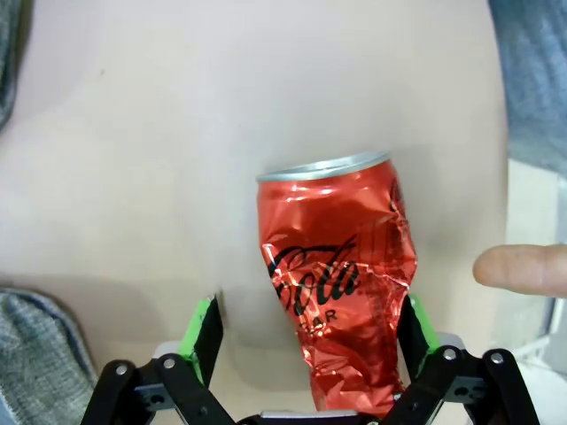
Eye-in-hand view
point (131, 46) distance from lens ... 12.6 cm
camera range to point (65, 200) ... 14.0 cm
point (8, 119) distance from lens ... 12.9 cm
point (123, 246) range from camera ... 14.5 cm
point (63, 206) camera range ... 14.0 cm
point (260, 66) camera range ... 13.1 cm
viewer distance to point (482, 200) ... 14.4 cm
